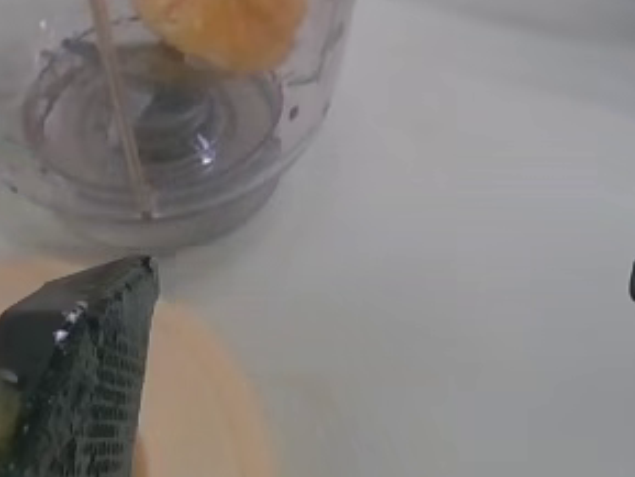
distance from pixel 51,348 to pixel 86,376, in centimetres? Reply in plain English. Between pixel 51,348 and pixel 86,376, the distance is 0.5 centimeters.
Depth of pixel 548,58 from the viewer, in centimetres? Reply in plain English. Looking through the camera, pixel 548,58 is about 30.0 centimeters away.
Distance to pixel 585,82 exceeds distance to pixel 93,286 by how much, in centimetres? Reply in plain English. Seen from the camera, pixel 585,82 lies further off than pixel 93,286 by about 20.7 centimeters.
what depth is pixel 51,348 at
[centimetres] Reply in plain English. The camera depth at pixel 51,348 is 7.1 centimeters.
